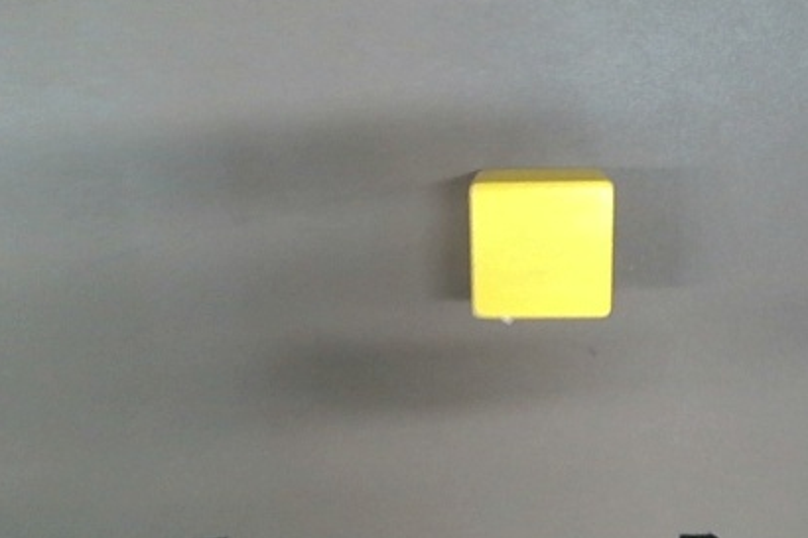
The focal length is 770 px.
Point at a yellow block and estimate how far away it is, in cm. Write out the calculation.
Pixel: (542, 225)
Endpoints: (471, 244), (611, 244)
Size in pixels = 611 - 471 = 140 px
Physical size ≈ 4.9 cm
Distance from the camera = focal length * physical size / size in pixels = 770 * 4.9 / 140 = 27.0 cm
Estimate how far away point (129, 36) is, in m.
0.305
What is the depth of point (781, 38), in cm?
30.0
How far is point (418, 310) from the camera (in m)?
0.327
